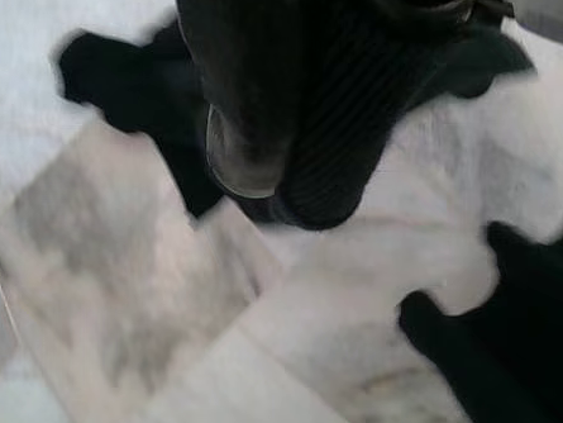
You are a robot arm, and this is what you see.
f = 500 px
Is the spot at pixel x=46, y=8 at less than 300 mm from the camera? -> No.
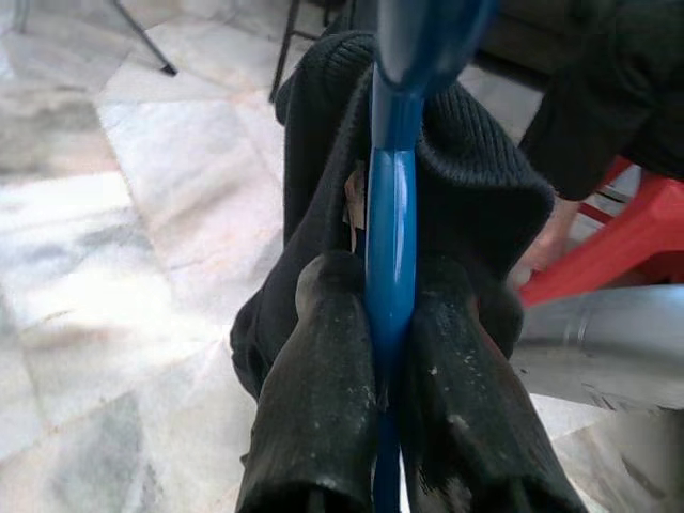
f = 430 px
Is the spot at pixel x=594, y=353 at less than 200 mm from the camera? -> No.
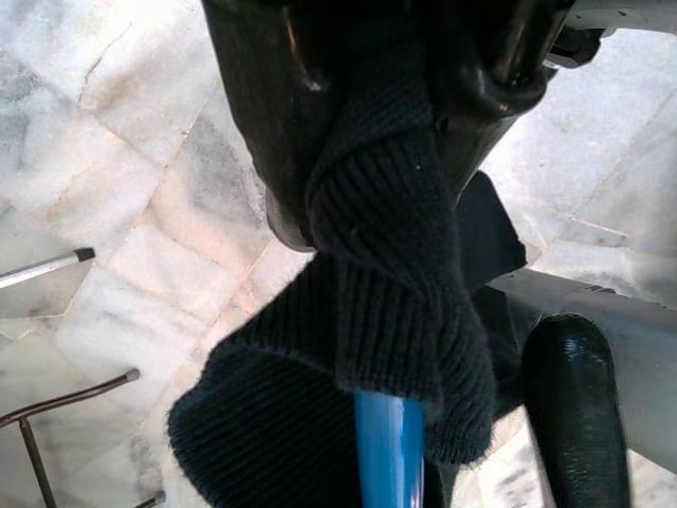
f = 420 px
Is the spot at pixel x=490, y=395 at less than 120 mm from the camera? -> Yes.
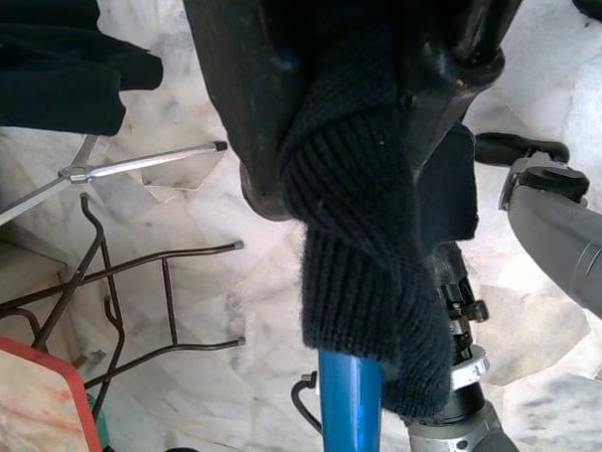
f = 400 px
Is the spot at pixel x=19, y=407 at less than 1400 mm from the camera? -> Yes.
